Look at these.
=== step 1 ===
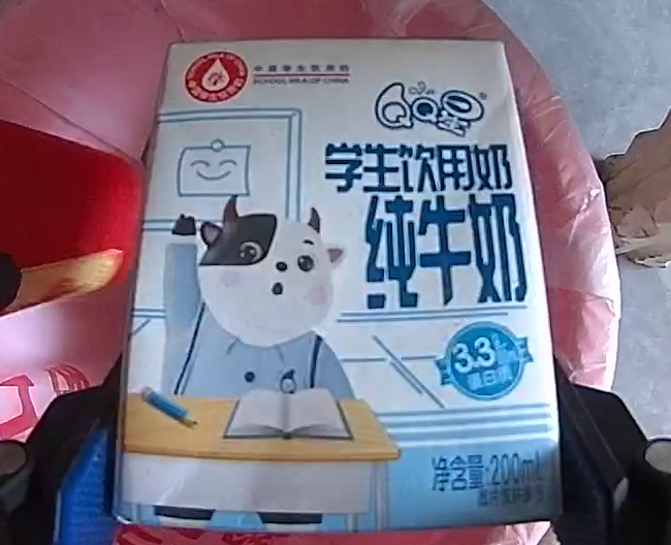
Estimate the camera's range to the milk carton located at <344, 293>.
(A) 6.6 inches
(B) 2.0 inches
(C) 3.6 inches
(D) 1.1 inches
C
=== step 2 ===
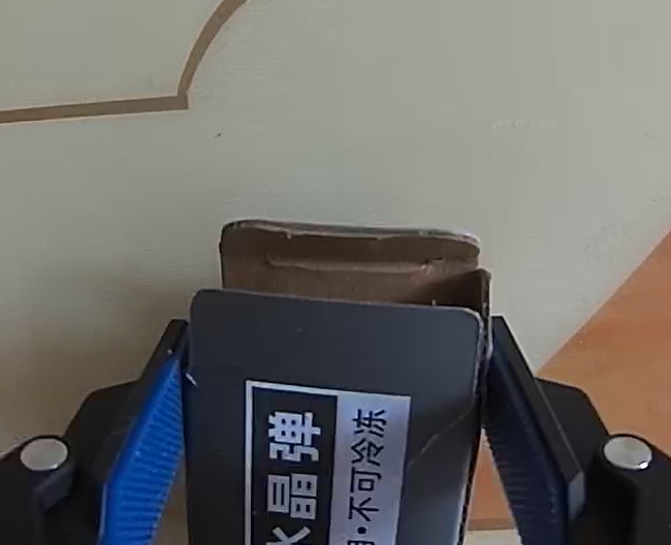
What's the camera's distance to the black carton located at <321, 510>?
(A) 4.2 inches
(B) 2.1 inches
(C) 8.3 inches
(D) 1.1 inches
A
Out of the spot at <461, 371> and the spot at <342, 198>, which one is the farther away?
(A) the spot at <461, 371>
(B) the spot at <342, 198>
B
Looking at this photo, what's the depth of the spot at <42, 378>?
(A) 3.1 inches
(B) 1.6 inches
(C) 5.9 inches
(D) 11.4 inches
C
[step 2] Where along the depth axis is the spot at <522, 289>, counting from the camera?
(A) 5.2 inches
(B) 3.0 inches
A
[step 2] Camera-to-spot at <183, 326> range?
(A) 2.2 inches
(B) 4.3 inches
B
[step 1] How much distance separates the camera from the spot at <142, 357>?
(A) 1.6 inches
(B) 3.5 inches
B
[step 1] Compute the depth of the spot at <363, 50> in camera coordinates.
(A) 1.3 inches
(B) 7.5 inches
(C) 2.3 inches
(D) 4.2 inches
D
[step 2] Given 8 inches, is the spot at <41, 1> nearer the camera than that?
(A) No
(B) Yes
B
